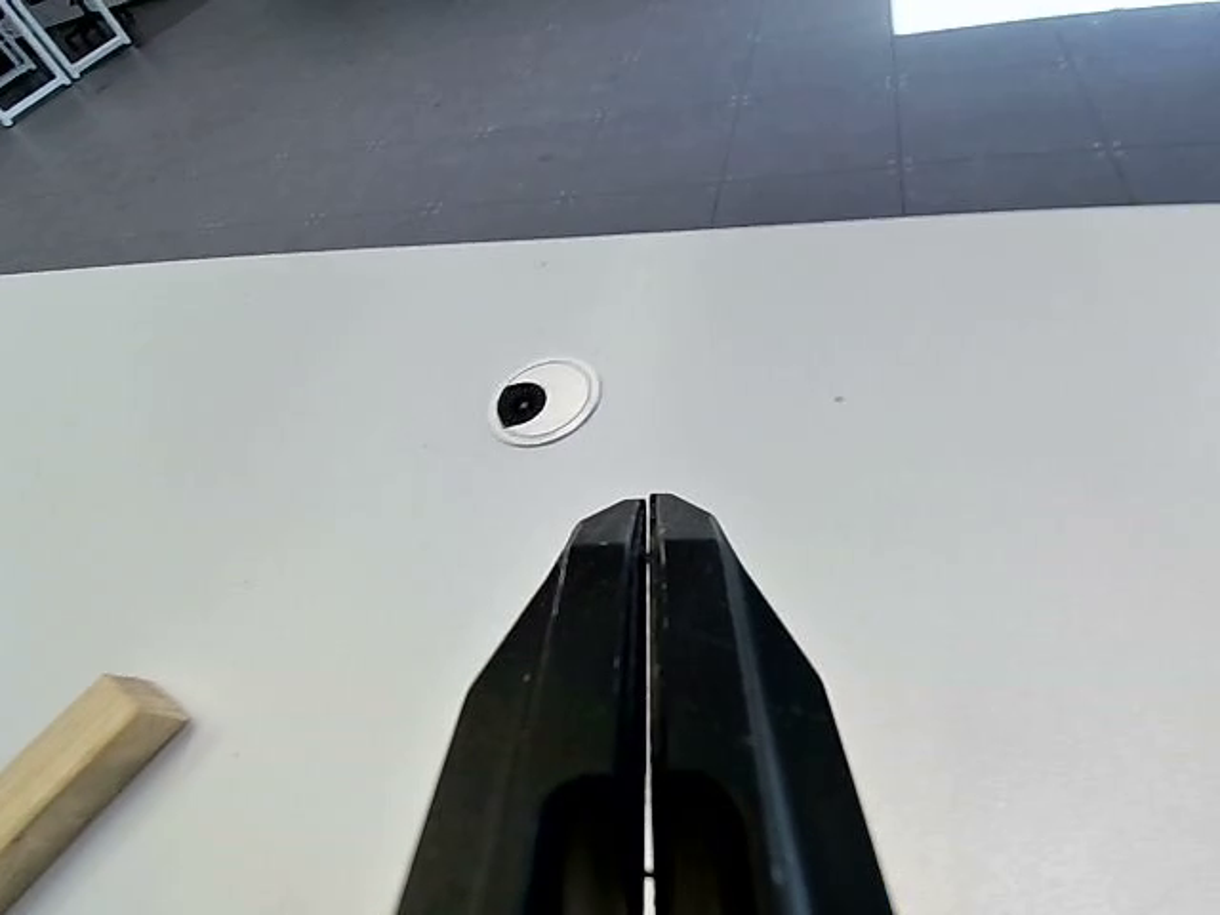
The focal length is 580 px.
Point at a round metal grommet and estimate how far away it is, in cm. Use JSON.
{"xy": [553, 395], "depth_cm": 29.7}
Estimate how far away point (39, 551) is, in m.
0.31
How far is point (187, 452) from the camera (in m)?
0.33
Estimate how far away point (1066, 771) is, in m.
0.17
